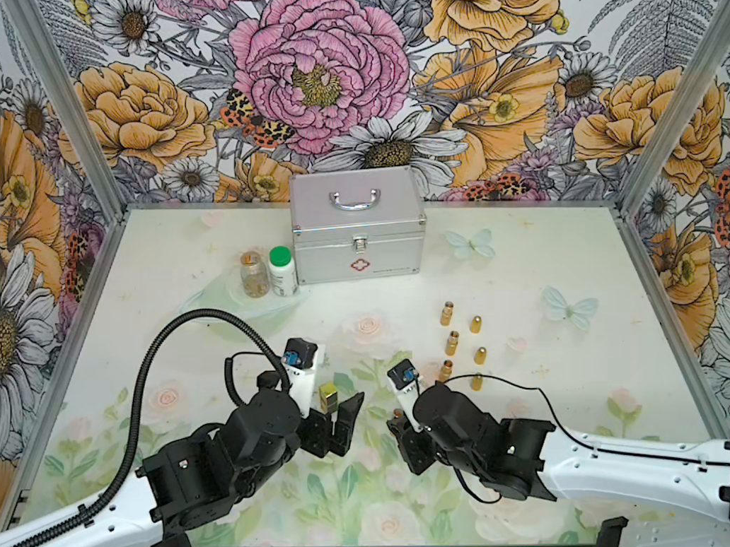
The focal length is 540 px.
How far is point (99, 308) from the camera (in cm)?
106.4
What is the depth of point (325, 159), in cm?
118.3
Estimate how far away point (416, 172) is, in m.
1.22
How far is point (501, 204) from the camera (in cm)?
128.8
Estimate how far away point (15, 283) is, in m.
0.91
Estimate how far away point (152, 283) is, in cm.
111.0
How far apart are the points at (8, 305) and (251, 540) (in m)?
0.55
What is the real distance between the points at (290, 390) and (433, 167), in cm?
71.0
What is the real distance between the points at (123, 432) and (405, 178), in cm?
68.9
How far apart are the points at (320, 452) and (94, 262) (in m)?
0.79
